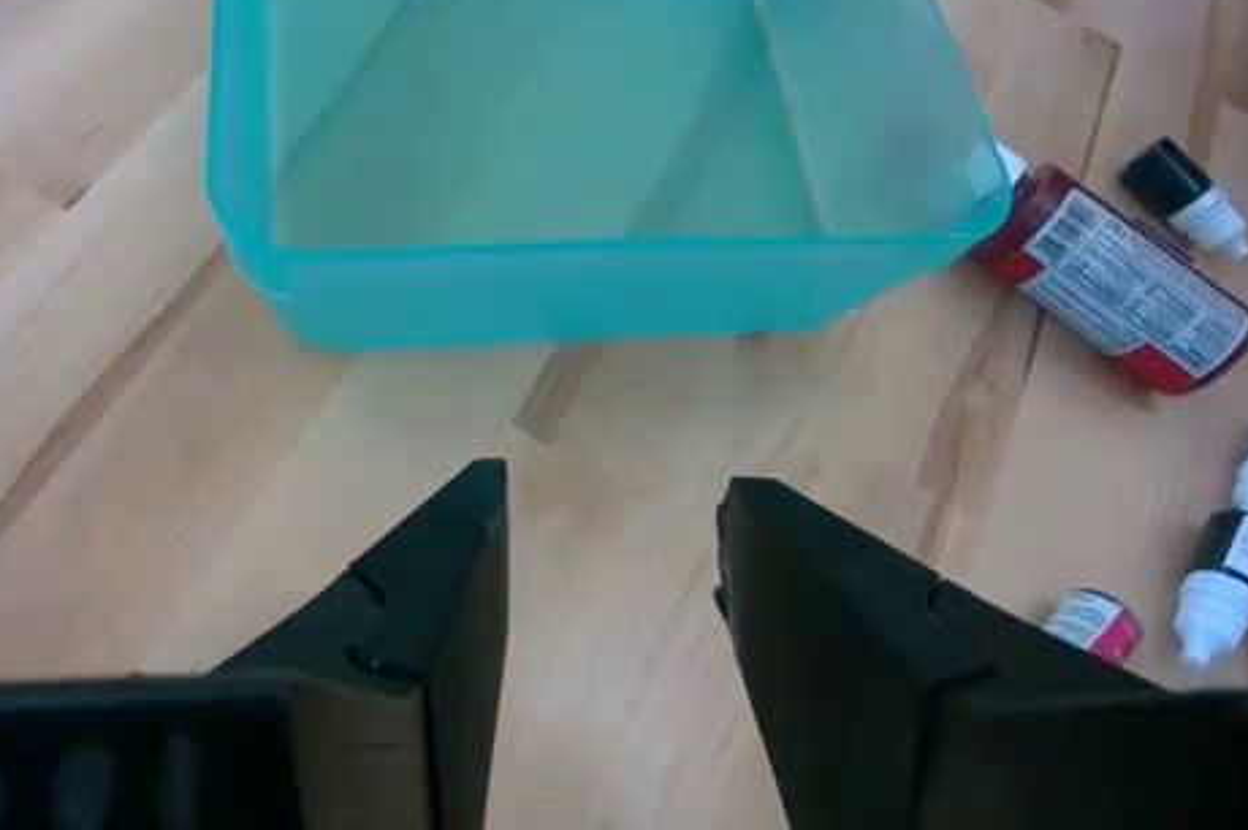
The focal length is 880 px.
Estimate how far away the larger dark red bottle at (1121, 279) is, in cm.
26.1
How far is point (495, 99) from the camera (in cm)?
27.6
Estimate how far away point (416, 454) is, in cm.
22.8
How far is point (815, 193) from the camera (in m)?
0.286
